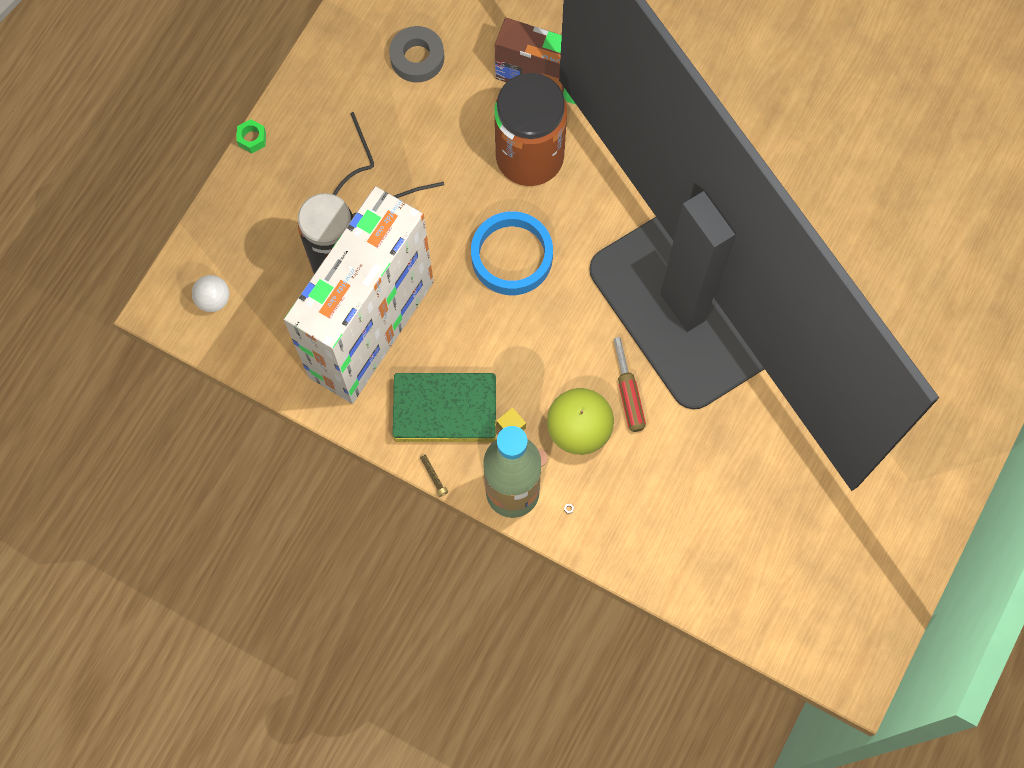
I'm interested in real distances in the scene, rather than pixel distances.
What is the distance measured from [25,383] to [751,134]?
51.52 inches

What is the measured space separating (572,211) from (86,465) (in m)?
1.06

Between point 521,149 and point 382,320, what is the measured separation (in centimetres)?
25.1

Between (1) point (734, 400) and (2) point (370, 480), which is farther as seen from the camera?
(2) point (370, 480)

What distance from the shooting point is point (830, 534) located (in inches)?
71.46

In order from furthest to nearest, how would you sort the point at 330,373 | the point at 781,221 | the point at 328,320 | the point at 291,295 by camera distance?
the point at 291,295
the point at 330,373
the point at 328,320
the point at 781,221

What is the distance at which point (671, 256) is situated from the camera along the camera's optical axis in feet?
5.78

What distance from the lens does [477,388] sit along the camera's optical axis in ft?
6.03

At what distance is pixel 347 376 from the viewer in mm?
1769

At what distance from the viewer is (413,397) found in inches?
72.24

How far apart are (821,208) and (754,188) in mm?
445

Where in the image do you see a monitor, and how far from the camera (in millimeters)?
(728, 251), 1658 millimeters

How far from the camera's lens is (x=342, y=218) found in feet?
5.82

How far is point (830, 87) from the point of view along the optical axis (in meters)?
1.97

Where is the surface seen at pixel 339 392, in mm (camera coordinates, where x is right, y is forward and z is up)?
(-194, 1839, -10)

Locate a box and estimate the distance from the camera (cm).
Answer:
(362, 295), 167.1 cm

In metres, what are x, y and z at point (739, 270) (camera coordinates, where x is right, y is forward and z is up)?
(0.232, 1.670, 0.116)

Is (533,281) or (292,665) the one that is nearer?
(533,281)

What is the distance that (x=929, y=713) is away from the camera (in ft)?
5.02
